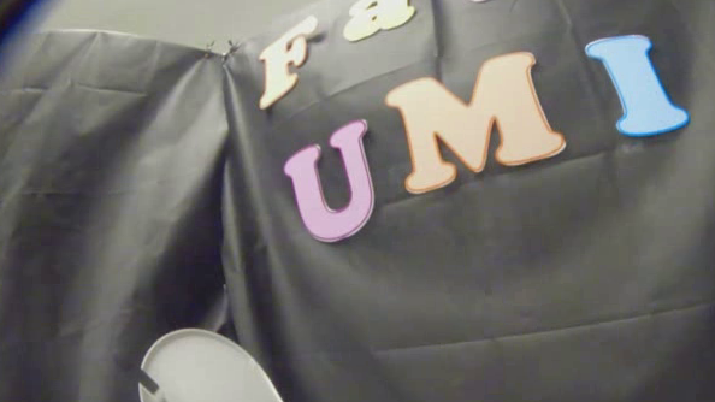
Estimate the camera's range to the black cloth wall at (535, 323). Give it in centimetres. Number only. Answer: 65.2
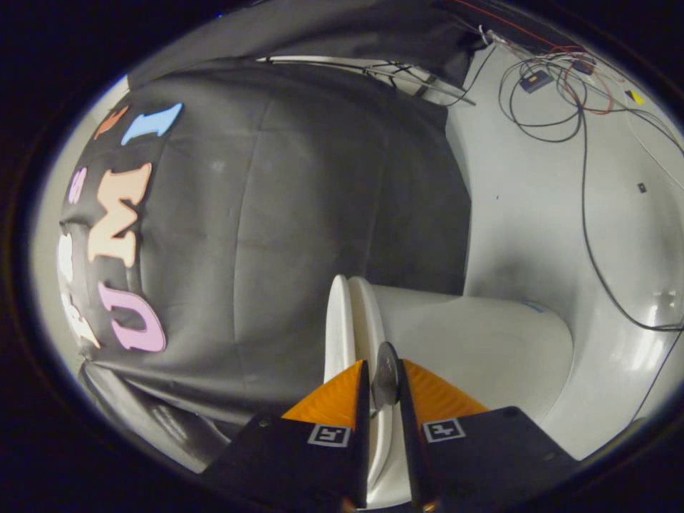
Estimate the camera's range to the white wall at (548, 214). Give it in centimetres. Number only. Answer: 22.4
